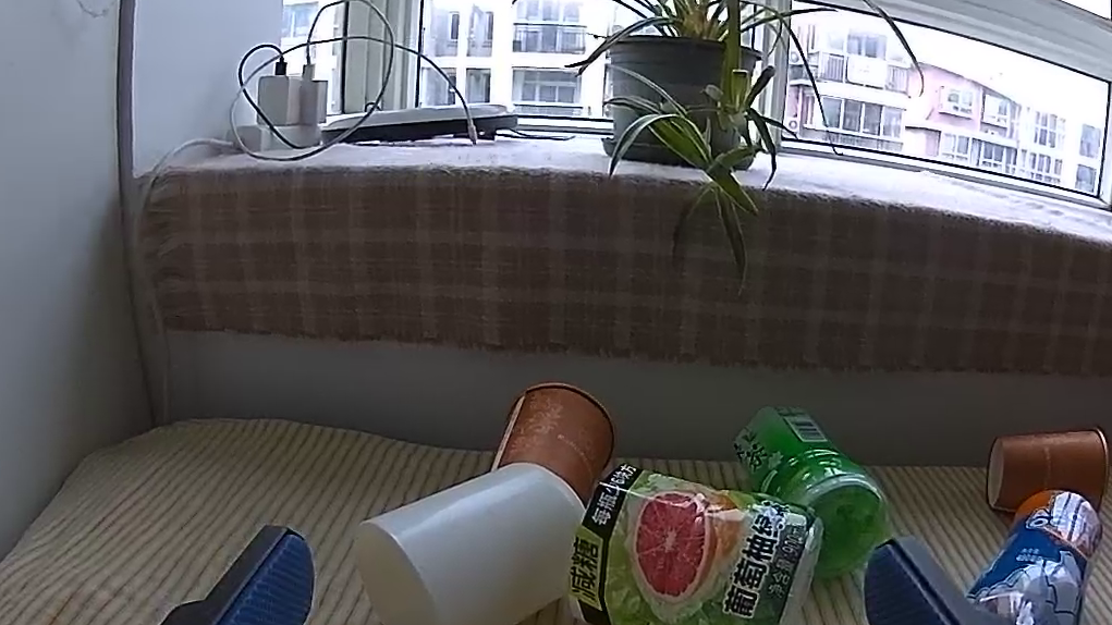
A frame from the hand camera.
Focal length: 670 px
<question>If x runs from the photo's left edge rightward, is the white cup's x minus the potted spider plant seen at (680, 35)'s x negative?</question>
<answer>yes</answer>
<question>If a divider were set up midway between the potted spider plant and the white cup, which compartment would the white cup end up in, from the camera's view: left or right?</question>
<answer>left</answer>
<question>With +z pointing forward from the camera, does the potted spider plant have the lesser z coordinate compared with the white cup?</question>
<answer>no</answer>
<question>By the rule that equal-sized things look smaller with distance, which of two equal-sized objects at these positions would seem largest, the potted spider plant or the white cup?</question>
<answer>the white cup</answer>
